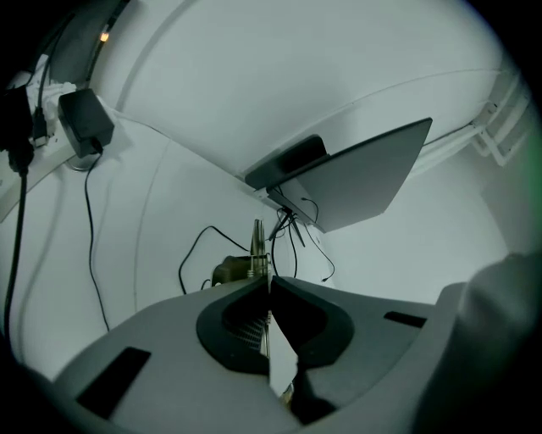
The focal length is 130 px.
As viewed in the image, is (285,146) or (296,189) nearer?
(296,189)

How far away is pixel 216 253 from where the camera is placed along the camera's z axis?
0.218 metres

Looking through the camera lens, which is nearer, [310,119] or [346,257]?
[310,119]

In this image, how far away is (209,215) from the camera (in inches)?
9.38

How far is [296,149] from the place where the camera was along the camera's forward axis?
0.942 feet

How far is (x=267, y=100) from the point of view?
0.847 ft

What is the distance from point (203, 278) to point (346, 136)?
2.020 feet

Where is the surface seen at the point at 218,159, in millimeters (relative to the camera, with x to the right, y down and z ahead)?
(-169, -184, 388)

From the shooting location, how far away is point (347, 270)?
0.930m

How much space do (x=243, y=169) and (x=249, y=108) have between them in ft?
0.711

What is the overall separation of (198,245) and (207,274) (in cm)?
5.0

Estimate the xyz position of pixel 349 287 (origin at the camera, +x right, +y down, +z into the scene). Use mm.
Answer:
(673, 611, 891)

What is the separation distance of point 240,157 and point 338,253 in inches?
41.38

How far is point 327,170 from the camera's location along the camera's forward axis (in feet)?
0.732

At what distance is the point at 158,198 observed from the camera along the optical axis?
0.162 meters

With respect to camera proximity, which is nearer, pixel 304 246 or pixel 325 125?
pixel 325 125

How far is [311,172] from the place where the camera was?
0.223m

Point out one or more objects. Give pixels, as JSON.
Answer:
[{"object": "clip", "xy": [257, 247]}]
